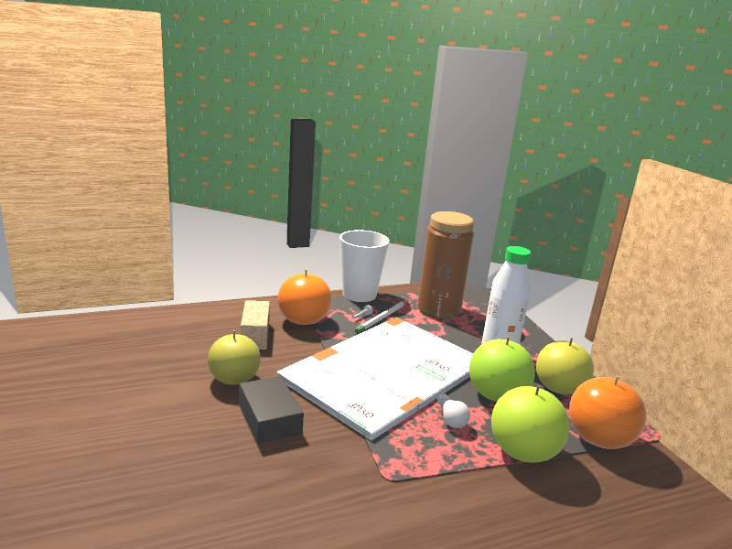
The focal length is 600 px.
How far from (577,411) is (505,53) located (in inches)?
69.55

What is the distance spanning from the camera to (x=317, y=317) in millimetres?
831

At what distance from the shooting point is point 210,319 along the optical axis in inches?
33.39

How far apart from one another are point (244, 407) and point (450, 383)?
0.247m

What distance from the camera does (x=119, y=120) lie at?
2369 mm

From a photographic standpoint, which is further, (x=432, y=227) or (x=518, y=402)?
(x=432, y=227)

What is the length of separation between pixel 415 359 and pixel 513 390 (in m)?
0.175

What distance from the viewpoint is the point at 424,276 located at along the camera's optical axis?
896 millimetres

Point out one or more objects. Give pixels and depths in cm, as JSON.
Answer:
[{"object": "box", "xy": [270, 409], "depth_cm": 62.6}, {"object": "bottle", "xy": [509, 297], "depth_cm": 76.1}, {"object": "jar", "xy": [446, 264], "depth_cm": 86.5}, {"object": "bulb", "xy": [454, 412], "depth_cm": 65.1}]

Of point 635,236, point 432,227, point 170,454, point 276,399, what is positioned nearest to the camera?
point 170,454

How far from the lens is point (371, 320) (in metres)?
0.863

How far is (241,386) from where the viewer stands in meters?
0.659

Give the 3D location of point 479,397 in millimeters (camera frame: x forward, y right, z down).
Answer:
(724, 135, 147)

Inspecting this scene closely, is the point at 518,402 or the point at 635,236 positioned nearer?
the point at 518,402

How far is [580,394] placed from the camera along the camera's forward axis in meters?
0.647

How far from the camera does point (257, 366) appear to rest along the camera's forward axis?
27.61 inches

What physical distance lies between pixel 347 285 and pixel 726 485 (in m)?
0.718

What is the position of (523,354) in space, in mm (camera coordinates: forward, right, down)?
(696, 182, 92)
